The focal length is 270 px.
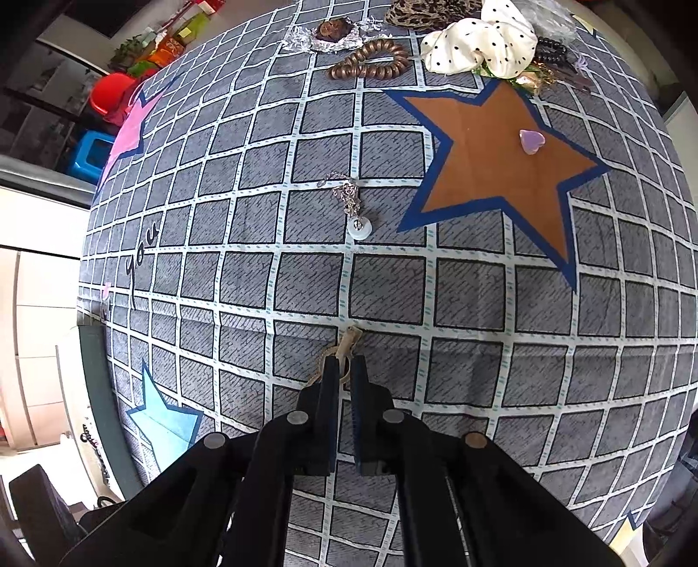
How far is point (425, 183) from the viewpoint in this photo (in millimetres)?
129

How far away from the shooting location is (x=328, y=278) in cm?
13.9

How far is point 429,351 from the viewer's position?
0.124m

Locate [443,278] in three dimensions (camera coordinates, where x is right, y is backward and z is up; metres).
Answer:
(0.049, -0.124, 0.009)

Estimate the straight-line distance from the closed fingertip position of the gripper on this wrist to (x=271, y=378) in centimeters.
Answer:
4.7

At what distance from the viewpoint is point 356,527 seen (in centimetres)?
12.6

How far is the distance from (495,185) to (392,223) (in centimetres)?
6.2

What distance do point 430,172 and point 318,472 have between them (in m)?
0.144

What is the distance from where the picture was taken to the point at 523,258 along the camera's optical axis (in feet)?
0.368

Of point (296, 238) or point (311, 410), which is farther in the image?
point (296, 238)

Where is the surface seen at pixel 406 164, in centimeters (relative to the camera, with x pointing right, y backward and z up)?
(3.5, -13.2, 7.4)

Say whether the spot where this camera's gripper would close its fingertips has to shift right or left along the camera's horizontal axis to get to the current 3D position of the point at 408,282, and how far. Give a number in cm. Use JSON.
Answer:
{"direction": "right", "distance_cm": 3.1}

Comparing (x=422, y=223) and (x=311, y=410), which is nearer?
(x=311, y=410)

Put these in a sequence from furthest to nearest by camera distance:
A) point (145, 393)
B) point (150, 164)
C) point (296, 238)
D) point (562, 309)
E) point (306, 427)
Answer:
point (150, 164) > point (145, 393) > point (296, 238) > point (562, 309) > point (306, 427)

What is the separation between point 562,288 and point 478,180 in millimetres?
72

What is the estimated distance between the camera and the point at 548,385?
0.104m

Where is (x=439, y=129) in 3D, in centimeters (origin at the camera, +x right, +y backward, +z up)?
(5.7, -12.7, 9.9)

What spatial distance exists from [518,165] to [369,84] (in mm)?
112

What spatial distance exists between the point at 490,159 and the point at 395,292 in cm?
9.5

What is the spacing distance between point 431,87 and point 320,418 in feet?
0.640

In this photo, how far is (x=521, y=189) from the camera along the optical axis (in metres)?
0.113

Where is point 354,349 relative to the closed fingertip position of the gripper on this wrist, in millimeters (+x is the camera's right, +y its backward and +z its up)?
(5, -6, 10)

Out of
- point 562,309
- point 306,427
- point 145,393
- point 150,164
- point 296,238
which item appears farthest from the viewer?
point 150,164

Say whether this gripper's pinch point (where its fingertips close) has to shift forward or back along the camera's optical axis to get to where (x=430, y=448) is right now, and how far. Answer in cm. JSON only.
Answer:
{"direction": "back", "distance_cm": 6.8}

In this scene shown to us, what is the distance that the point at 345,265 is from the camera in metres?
0.138

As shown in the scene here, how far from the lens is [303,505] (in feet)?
0.451
